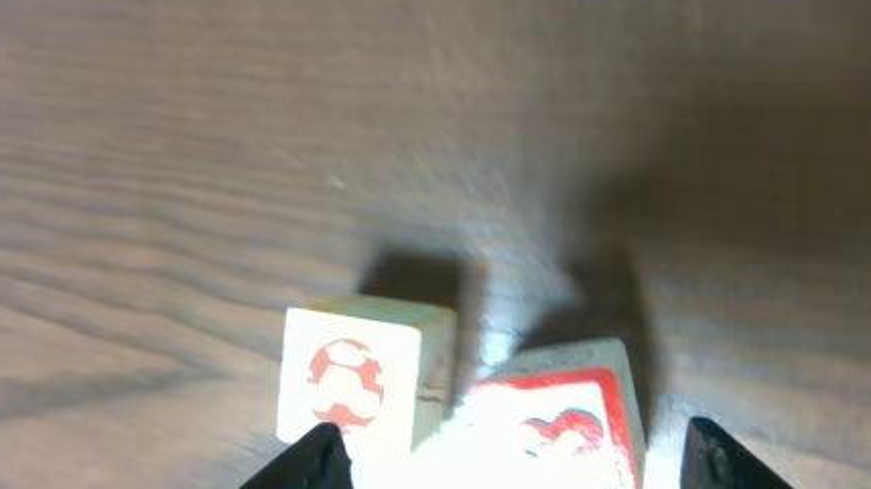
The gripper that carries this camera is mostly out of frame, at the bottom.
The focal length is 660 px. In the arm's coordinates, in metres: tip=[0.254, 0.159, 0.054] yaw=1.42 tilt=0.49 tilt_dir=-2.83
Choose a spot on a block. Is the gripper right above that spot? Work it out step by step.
Block: pixel (368, 370)
Where the gripper would land: (544, 417)
Gap right in the image ≈ -0.039 m
Gap up in the image ≈ 0.006 m
Image right, in the arm's axes = (cos(yaw), sin(yaw)) = (cos(1.42), sin(1.42)) = (0.150, 0.989)
Image up, in the arm's axes = (-sin(yaw), cos(yaw)) = (-0.989, 0.150)
Move = gap right × image right + gap up × image up = -0.039 × (0.150, 0.989) + 0.006 × (-0.989, 0.150) = (-0.012, -0.038) m
New position = tip + move = (0.254, 0.159) + (-0.012, -0.038) = (0.242, 0.121) m
Distance to move = √((-0.012)² + (-0.038)²) = 0.040 m
Lined up (within 0.02 m)? 0.040 ≥ 0.02, so no
